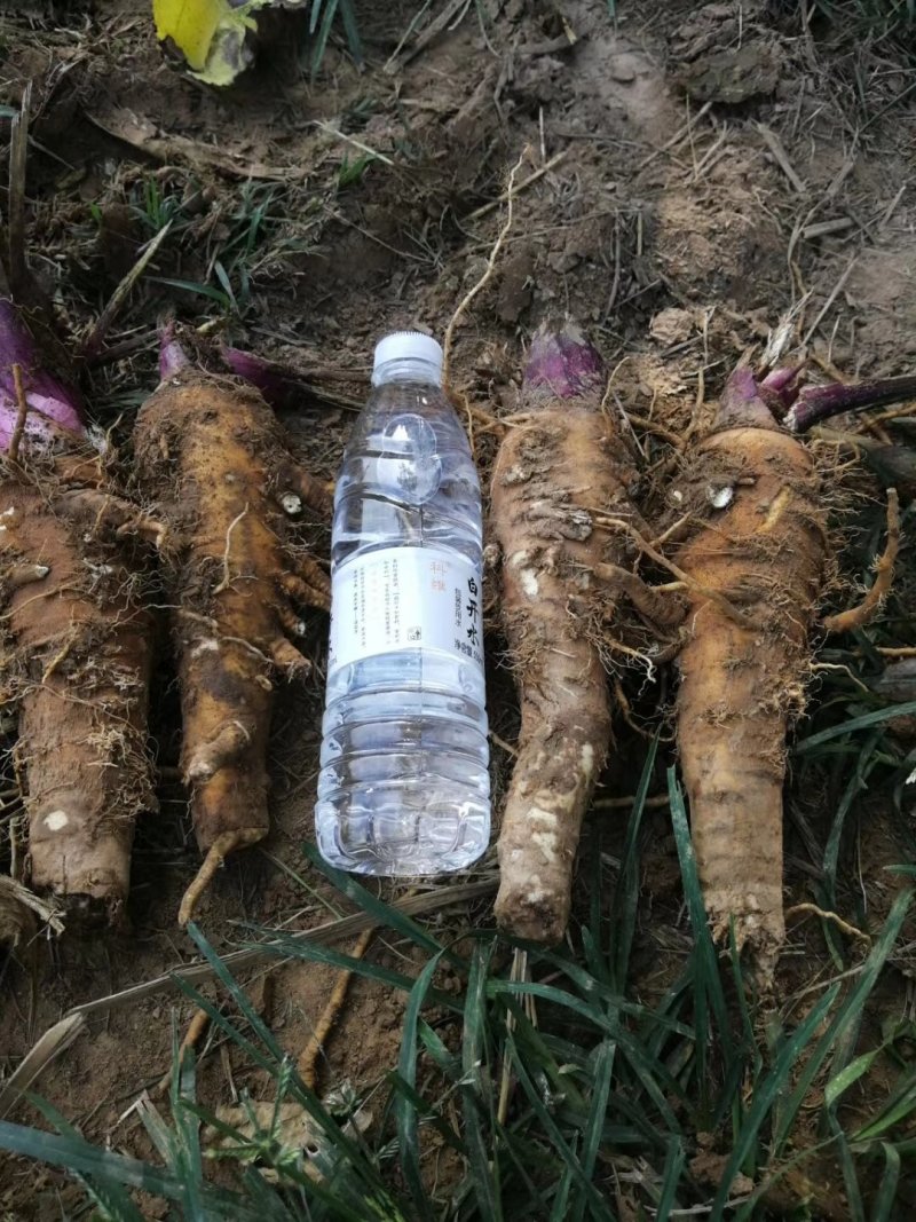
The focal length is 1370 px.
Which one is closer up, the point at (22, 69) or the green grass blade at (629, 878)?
Closer: the green grass blade at (629, 878)
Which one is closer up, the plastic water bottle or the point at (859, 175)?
Closer: the plastic water bottle
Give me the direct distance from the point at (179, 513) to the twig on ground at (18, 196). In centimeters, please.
Best guess: 15.6 centimetres.
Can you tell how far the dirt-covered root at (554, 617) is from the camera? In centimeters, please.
About 56.6 centimetres.
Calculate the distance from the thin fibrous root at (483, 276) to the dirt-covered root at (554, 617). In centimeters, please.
~17.6 centimetres
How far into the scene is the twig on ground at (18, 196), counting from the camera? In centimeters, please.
Around 59.7 centimetres.
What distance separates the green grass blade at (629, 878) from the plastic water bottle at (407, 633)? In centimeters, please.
Approximately 13.2 centimetres.
